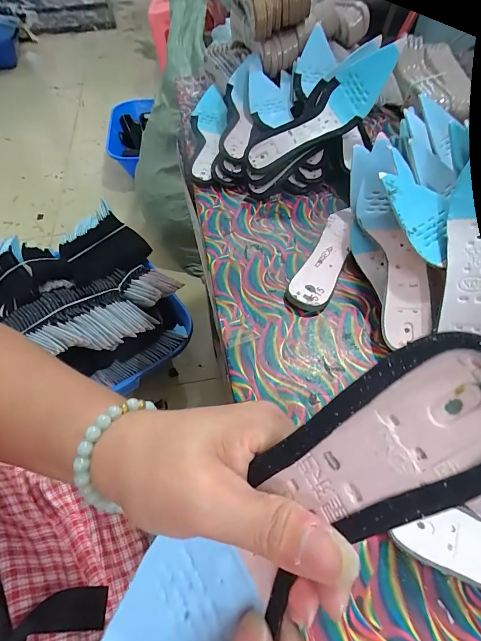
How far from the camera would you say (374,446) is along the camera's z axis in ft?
0.422

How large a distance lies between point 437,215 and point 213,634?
1.191 ft

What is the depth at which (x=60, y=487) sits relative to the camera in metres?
0.334

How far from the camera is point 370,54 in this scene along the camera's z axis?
1.541 ft

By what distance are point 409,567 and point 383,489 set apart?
177 mm

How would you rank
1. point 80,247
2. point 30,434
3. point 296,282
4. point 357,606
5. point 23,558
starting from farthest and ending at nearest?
point 80,247
point 296,282
point 23,558
point 357,606
point 30,434

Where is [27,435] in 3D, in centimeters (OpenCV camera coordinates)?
(-11.8, 6.4, 19.7)

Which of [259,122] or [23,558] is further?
[259,122]

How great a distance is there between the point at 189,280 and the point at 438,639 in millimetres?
1235

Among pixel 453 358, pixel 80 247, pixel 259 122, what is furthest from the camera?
pixel 80 247

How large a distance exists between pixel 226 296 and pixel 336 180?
0.268 metres

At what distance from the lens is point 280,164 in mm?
491

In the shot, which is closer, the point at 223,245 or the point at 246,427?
the point at 246,427

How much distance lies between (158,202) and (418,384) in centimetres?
122.3

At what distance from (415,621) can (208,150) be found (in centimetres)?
59.5

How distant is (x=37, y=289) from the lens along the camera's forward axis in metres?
1.021

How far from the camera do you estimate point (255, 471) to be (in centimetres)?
15.5

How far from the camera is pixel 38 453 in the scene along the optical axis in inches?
7.89

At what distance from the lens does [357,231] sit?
41.7 centimetres

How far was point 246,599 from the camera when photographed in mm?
159

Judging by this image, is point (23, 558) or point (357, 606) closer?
point (357, 606)

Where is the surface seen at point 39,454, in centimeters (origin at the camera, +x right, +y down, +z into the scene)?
(-11.3, 7.5, 20.0)

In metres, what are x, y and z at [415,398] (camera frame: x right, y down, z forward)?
(0.062, 0.027, 0.125)
